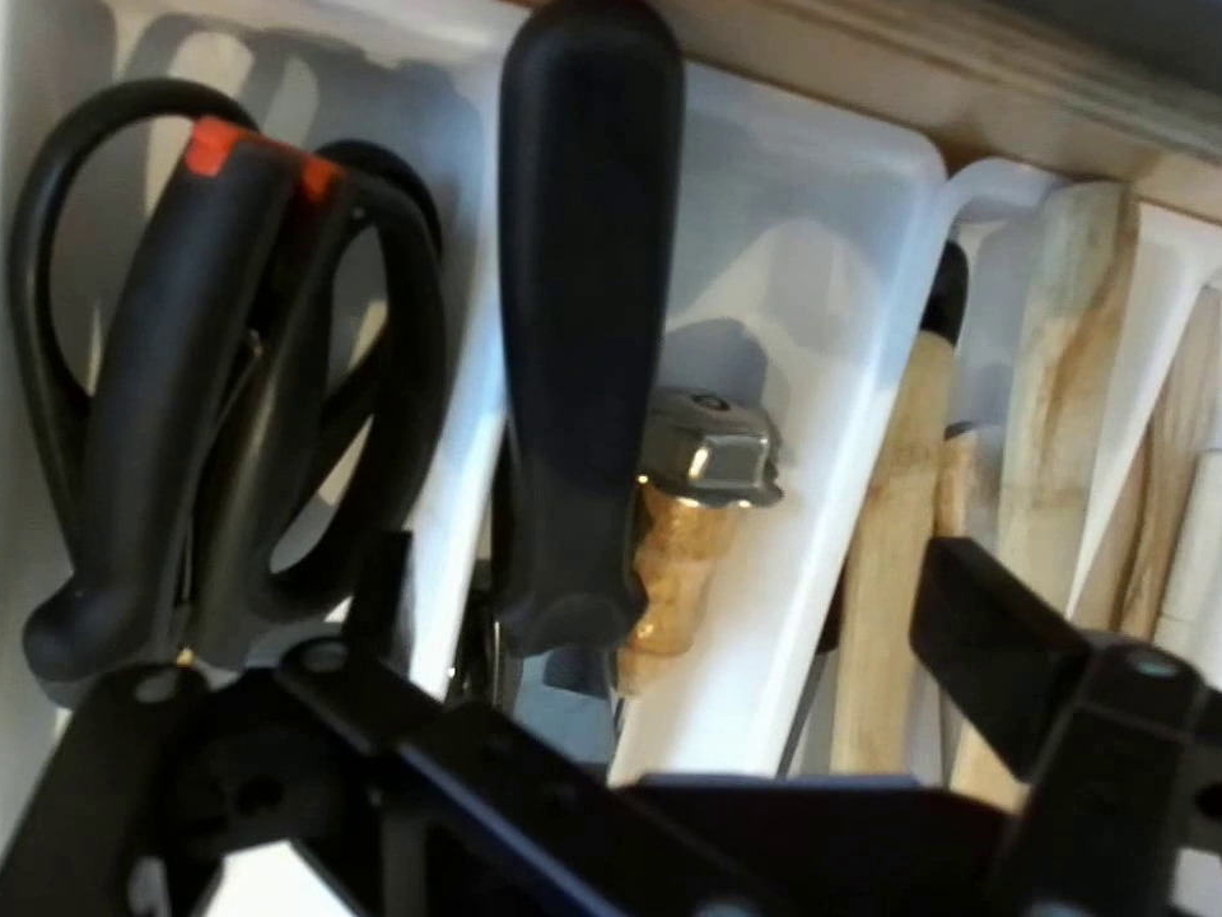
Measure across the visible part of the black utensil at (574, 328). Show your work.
Real span ≈ 2.9 cm
Endpoints: (503, 325), (662, 332)
Span in the image = √((662 − 503)² + (332 − 325)²) = 159 px
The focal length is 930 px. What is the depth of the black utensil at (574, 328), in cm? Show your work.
Distance = focal length × real span / span in the image = 930 × 2.9 / 159 = 17.0 cm
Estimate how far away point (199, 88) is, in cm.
15.3
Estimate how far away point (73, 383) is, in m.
0.163
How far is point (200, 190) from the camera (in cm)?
14.3
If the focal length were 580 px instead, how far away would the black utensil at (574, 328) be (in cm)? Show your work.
Distance = focal length × real span / span in the image = 580 × 2.9 / 159 = 10.6 cm
